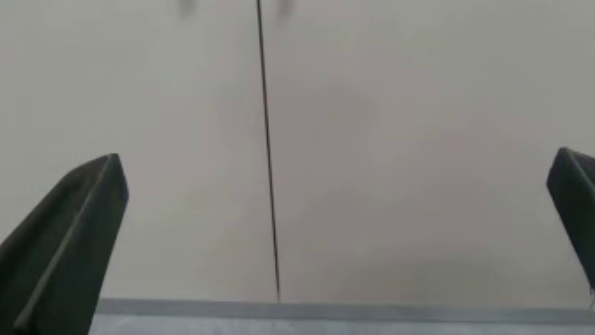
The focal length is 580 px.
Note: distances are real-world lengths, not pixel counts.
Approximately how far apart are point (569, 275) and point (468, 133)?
271 mm

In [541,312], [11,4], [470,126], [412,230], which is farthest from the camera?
[541,312]

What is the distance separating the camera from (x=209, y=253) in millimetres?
672

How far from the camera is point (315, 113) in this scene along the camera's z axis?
0.544m

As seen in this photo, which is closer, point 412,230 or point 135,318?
point 412,230

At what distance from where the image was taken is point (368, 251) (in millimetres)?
668

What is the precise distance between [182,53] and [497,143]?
0.309m

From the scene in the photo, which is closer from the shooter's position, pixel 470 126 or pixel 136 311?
pixel 470 126

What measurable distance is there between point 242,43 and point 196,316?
0.473 m

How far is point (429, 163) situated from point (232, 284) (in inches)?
11.48

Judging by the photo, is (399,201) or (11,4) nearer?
(11,4)

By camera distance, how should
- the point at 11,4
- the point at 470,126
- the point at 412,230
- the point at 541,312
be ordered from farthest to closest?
the point at 541,312 > the point at 412,230 > the point at 470,126 > the point at 11,4

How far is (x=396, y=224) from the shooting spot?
63.9 centimetres

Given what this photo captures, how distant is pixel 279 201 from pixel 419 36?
0.230m

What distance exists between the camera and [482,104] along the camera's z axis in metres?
0.536

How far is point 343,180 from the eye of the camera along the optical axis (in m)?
0.599

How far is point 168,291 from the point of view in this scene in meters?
0.719

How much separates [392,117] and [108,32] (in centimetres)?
26.3

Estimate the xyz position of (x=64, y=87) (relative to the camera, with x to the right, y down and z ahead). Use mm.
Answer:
(-212, -73, 527)

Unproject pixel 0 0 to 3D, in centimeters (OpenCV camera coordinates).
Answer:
(-24.1, -13.5, 47.4)

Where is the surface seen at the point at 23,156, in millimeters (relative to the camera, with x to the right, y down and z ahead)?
(-276, -11, 581)

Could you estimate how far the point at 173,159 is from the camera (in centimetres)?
58.1

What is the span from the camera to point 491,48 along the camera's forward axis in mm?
498
